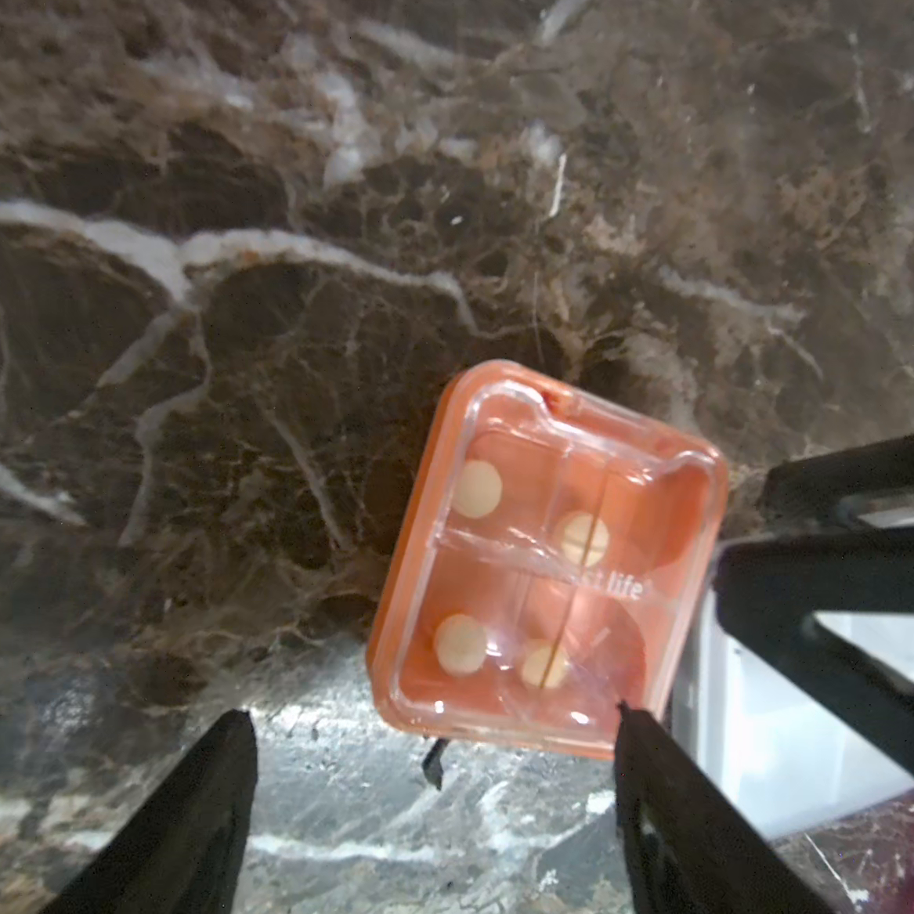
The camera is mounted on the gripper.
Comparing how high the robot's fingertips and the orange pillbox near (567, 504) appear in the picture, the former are lower.
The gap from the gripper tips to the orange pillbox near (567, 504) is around 0.051 m.
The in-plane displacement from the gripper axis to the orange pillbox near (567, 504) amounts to 0.029 m to the right and 0.026 m up.
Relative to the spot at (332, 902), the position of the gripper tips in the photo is higher.
